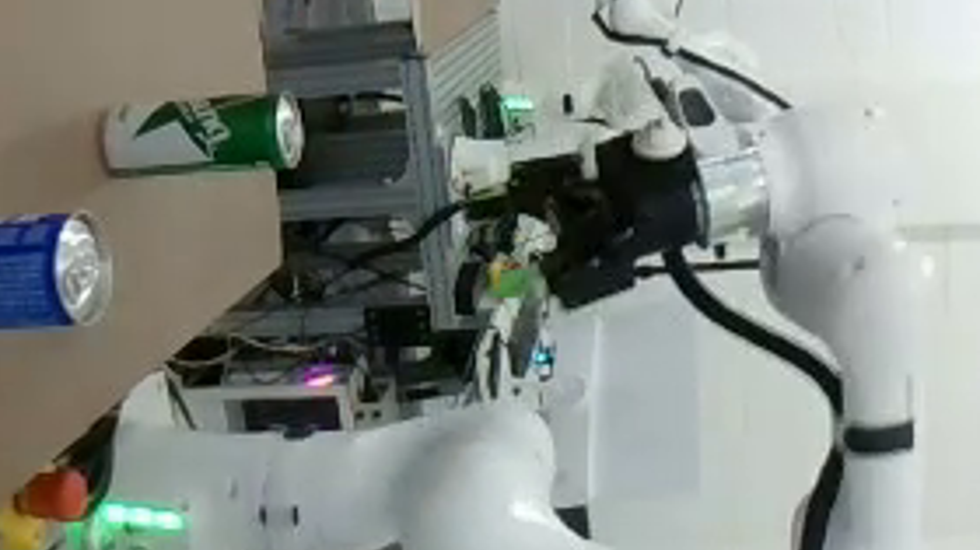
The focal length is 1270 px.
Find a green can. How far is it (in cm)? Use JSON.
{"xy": [187, 134], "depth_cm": 84.7}
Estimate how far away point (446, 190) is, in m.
2.704
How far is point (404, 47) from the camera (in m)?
2.971
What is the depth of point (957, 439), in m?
4.441
